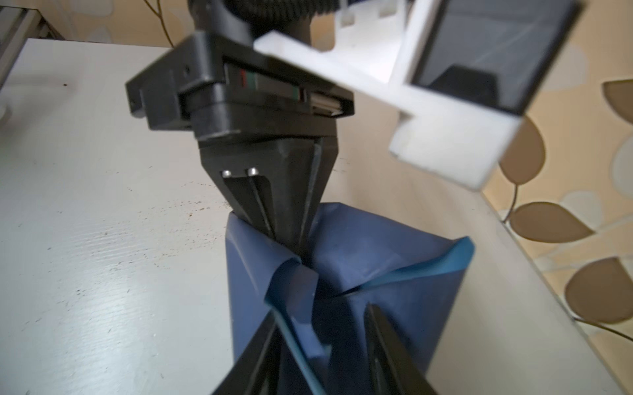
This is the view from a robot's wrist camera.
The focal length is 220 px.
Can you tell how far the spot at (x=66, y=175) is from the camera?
267 millimeters.
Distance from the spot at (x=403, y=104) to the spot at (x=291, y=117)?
49 millimeters.
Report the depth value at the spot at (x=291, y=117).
98 millimeters.
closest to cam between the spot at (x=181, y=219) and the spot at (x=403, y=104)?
The spot at (x=403, y=104).
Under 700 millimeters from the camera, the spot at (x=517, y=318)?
Yes.
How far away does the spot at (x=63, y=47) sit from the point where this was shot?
376 millimeters.
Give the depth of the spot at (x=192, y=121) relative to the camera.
83 millimeters.
